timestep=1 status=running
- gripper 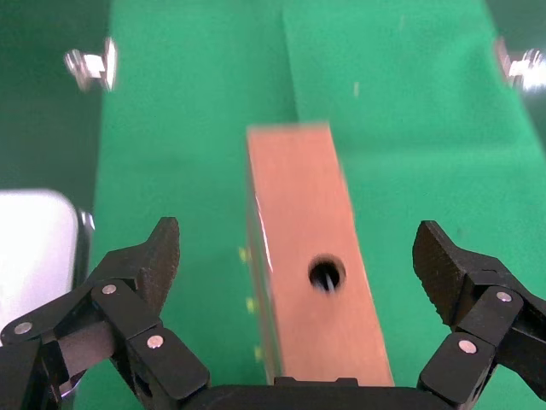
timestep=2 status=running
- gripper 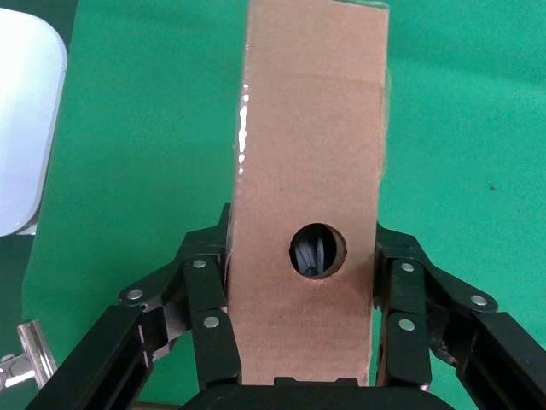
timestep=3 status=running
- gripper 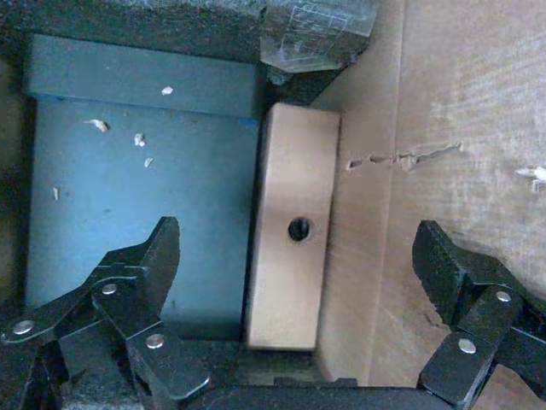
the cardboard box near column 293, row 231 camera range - 0.276 meters.
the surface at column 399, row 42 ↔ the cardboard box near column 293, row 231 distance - 0.142 meters.
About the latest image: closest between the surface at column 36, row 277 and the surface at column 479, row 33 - The surface at column 479, row 33.
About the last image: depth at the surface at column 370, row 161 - 0.221 meters.
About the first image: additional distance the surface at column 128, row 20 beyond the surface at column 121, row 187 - 0.102 meters.
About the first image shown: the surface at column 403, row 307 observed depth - 0.418 meters.
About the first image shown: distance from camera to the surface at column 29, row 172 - 0.514 meters.
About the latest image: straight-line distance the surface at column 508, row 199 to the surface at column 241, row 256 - 0.220 meters.
